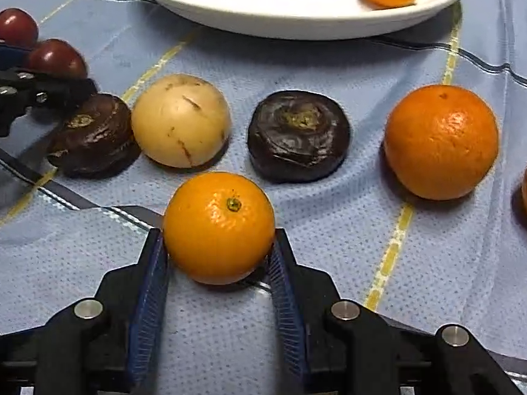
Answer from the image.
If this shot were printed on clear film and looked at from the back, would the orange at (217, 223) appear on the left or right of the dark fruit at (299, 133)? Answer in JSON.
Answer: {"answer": "right"}
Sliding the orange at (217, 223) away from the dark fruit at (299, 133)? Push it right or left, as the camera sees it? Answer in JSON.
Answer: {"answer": "left"}
